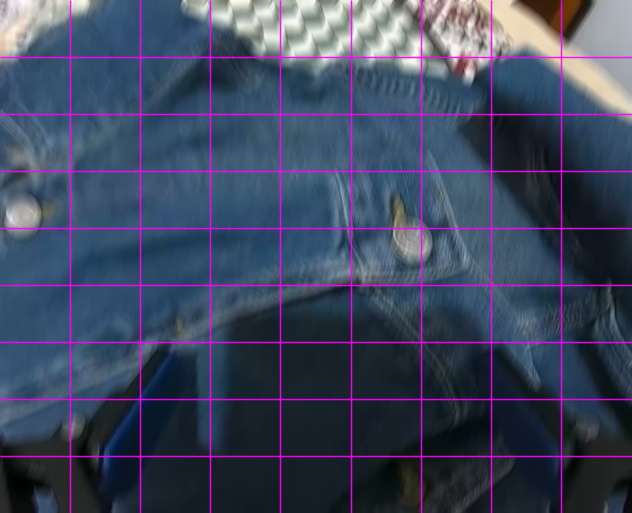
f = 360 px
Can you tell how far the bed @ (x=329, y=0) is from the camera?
21.2 centimeters
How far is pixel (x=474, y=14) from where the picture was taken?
21.2 centimeters
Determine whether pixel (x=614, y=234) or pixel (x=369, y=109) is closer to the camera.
Pixel (x=614, y=234)
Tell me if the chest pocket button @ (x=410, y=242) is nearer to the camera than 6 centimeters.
No
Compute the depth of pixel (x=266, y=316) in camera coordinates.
13.0 centimeters
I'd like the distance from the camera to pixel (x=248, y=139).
15.5 centimeters
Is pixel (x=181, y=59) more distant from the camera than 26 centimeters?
No
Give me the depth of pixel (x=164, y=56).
14.4 centimeters
